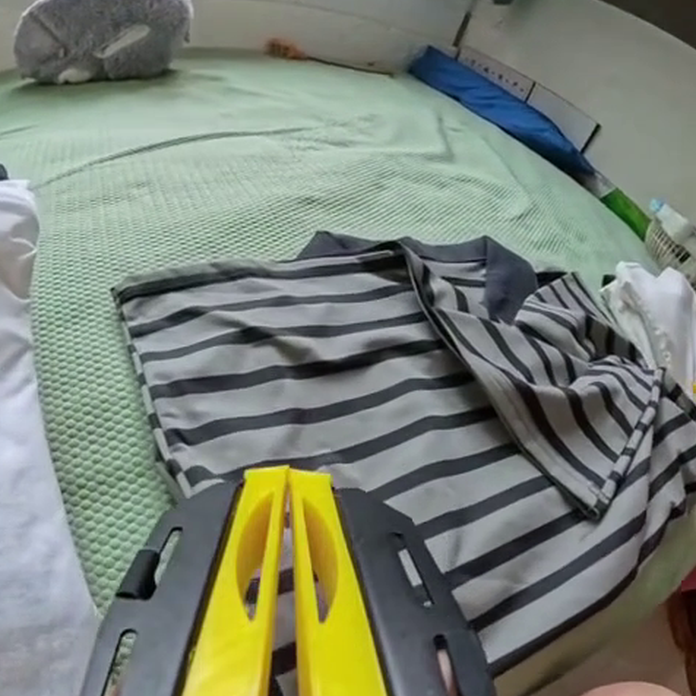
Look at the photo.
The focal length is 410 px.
what's the real distance the point at column 151, row 661 to the point at column 79, row 367
(in cm) Digits only. -> 24.3
camera to the point at column 79, row 367 distance pls
(in cm) Digits only. -> 24.1
What distance separates the point at column 550, row 252 from the camera? (in cm) Digits only. -> 56.8
Could you estimate how much farther the point at column 40, row 263 is from the camera than the point at column 177, row 636? (in cm) Digits only. -> 23.7
